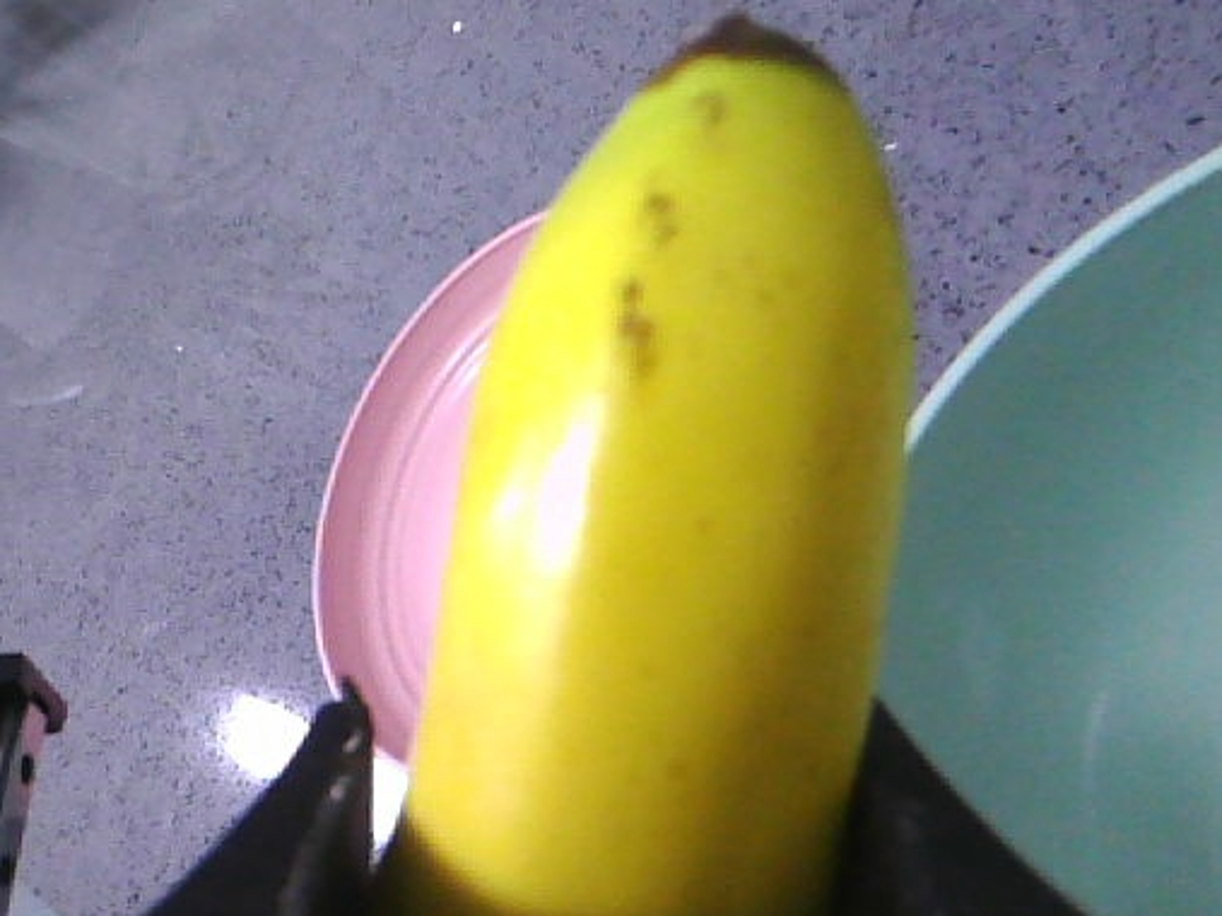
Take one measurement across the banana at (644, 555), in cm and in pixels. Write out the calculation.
Physical size ≈ 3.3 cm
Opposite edges: (456, 517), (883, 604)
Size in pixels = √((883 − 456)² + (604 − 517)²) = 436 px
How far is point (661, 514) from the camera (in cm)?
7.9
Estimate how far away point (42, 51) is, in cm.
102.8
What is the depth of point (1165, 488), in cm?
21.5
